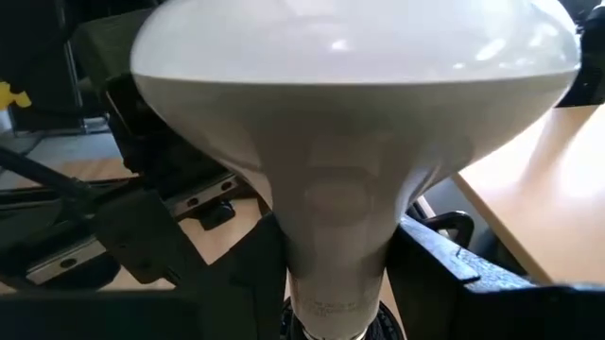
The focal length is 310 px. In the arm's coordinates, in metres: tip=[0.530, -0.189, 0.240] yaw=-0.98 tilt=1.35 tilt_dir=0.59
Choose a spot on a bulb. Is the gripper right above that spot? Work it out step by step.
Bulb: pixel (343, 126)
Where the gripper would land: below the image
Error right in the image ≈ -0.003 m
Error up in the image ≈ -0.030 m, after correcting for the viewing angle (in raw pixels, the point is above the landing spot)
Image right, in the arm's axes = (cos(yaw), sin(yaw)) = (cos(-0.98), sin(-0.98)) = (0.557, -0.830)
Image up, in the arm's axes = (-sin(yaw), cos(yaw)) = (0.830, 0.557)
Move = error right · image right + error up · image up = -0.003 · (0.557, -0.830) + (-0.030) · (0.830, 0.557) = (-0.027, -0.014) m
Goal = tip + move = (0.530, -0.189) + (-0.027, -0.014) = (0.503, -0.203) m
Distance to move = √((-0.027)² + (-0.014)²) = 0.030 m
Lined up (within 0.02 m)? 0.030 ≥ 0.02, so no
